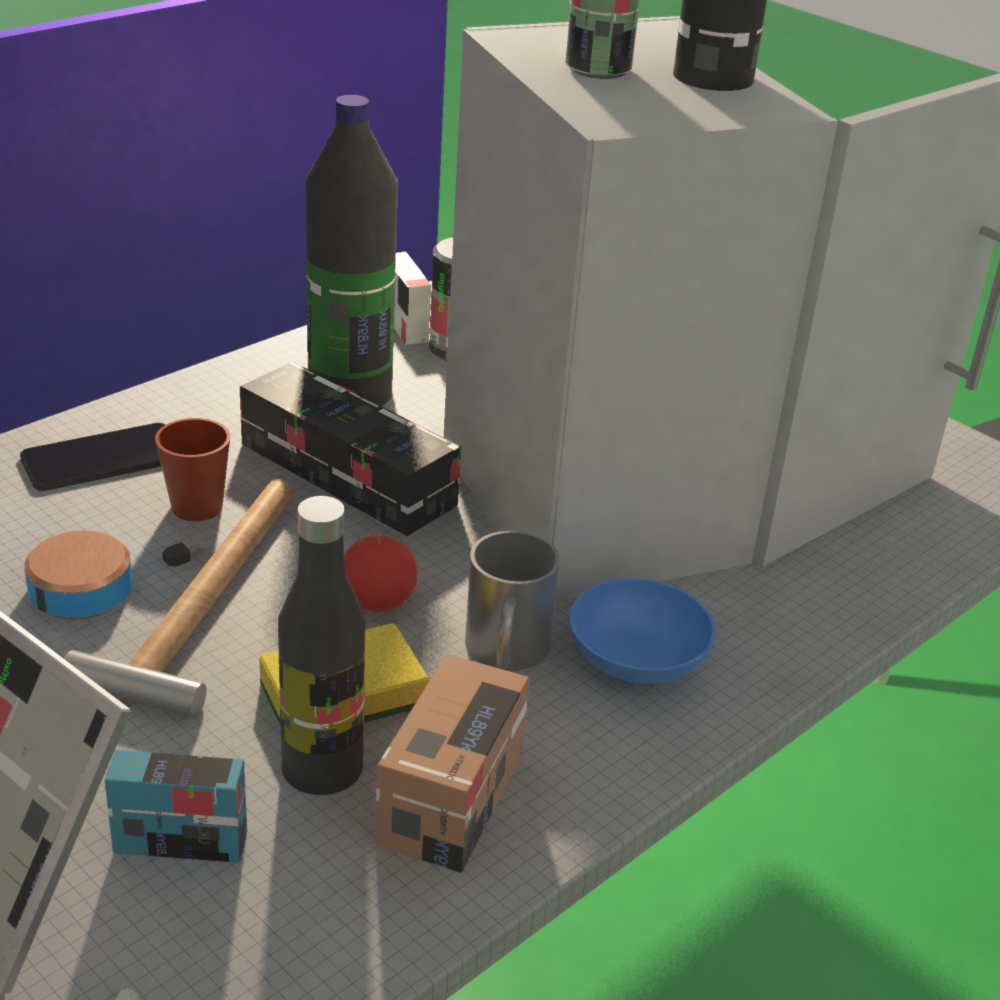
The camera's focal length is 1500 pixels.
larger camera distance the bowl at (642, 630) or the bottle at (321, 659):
The bowl.
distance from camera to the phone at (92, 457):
1.42m.
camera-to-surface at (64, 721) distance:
0.92m.
